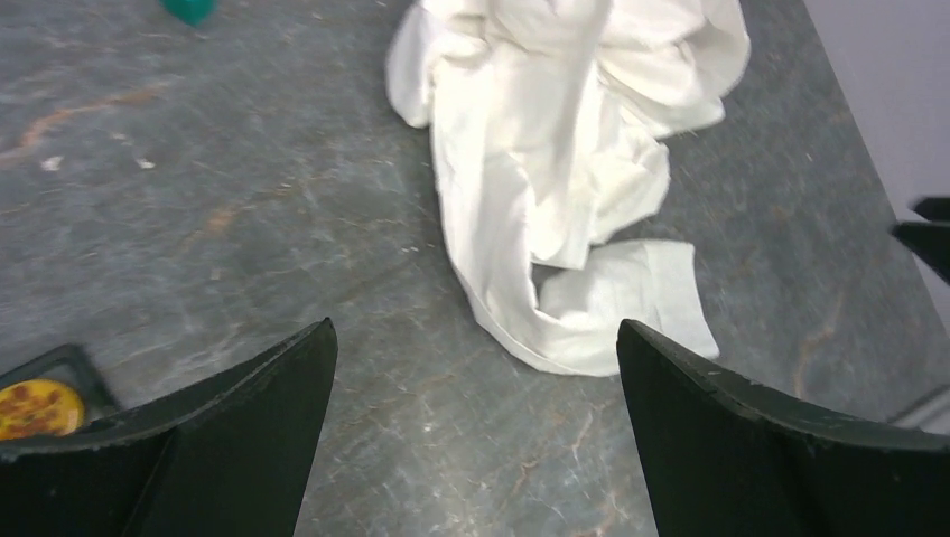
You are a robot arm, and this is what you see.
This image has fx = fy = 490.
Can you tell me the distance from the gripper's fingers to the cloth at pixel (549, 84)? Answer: roughly 30.3 cm
